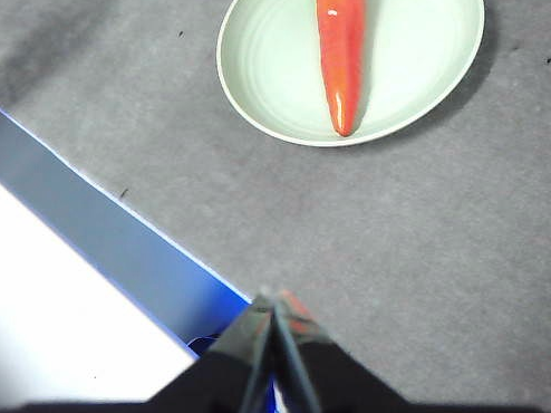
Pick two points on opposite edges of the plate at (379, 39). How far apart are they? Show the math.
Actual size ≈ 19.8 cm
Edges: (218, 63), (483, 25)
Apparent size = √((483 - 218)² + (63 - 25)²) = 268 px
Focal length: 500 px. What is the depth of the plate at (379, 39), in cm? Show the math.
Distance = focal length × actual size / apparent size = 500 × 19.8 / 268 = 36.9 cm
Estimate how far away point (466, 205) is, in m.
0.328
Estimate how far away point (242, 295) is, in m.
0.349
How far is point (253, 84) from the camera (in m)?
0.415
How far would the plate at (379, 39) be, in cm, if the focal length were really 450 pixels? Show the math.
Distance = focal length × actual size / apparent size = 450 × 19.8 / 268 = 33.2 cm
